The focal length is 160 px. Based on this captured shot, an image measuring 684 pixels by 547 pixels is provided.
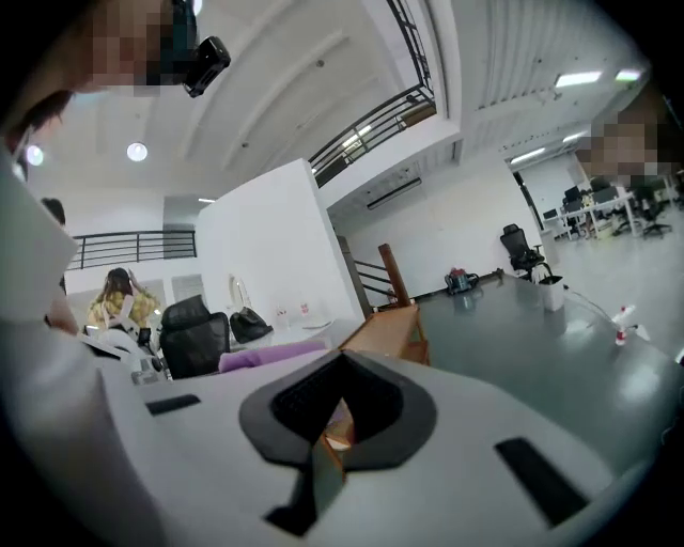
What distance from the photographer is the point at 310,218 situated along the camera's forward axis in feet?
3.699

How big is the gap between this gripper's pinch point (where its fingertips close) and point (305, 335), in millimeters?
638

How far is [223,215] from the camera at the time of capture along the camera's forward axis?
6.370ft

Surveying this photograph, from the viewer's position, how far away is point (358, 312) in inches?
42.05

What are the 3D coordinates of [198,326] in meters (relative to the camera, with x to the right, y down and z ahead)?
(-0.836, 0.303, 0.715)

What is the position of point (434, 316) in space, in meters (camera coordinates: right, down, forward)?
(1.291, 0.611, 2.067)

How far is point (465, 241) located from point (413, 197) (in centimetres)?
138.0

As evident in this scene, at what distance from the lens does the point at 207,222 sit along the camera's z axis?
238.8 cm

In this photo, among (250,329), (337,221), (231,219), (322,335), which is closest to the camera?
(322,335)

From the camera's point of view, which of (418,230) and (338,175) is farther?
(418,230)

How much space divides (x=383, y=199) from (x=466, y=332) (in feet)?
8.183

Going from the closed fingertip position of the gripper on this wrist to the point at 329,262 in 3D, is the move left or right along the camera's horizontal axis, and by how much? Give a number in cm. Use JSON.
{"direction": "left", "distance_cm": 8.6}

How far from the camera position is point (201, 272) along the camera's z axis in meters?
2.986

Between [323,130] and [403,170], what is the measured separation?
11.498 feet

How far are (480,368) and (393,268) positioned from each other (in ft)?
5.243

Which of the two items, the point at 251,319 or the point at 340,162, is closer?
the point at 251,319

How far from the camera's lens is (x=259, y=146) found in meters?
3.884

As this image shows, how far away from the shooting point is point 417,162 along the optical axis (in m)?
2.371

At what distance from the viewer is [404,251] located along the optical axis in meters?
3.286

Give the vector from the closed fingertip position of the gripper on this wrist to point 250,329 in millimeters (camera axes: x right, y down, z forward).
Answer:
(-598, 312, 827)

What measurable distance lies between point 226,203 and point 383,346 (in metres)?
2.597

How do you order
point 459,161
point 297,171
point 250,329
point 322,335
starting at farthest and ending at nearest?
1. point 459,161
2. point 297,171
3. point 250,329
4. point 322,335

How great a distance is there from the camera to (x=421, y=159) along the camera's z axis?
2.323 metres

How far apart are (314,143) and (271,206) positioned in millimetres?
4913

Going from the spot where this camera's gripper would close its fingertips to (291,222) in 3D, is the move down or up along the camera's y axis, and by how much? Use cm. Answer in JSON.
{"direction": "up", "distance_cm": 46.5}

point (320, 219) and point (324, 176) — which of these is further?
point (324, 176)

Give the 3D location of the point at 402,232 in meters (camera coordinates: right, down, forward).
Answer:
(1.251, -0.881, 3.246)
